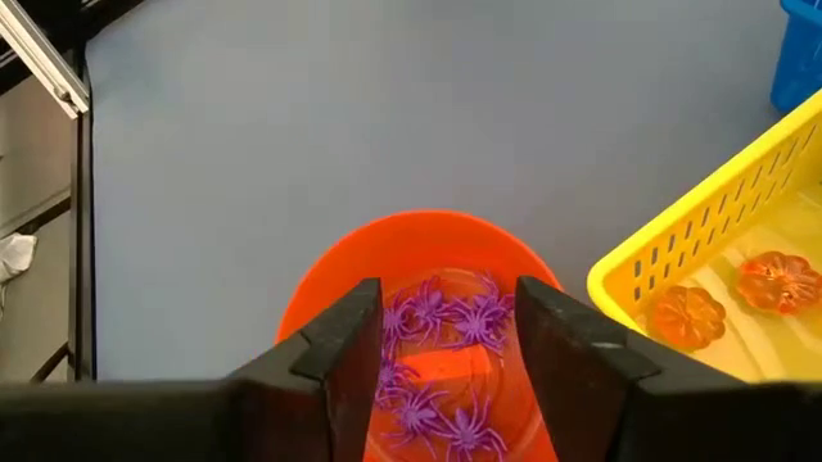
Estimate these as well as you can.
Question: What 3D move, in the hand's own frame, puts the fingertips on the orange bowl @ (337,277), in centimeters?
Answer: Left 4.2 centimetres / down 2.8 centimetres / forward 7.1 centimetres.

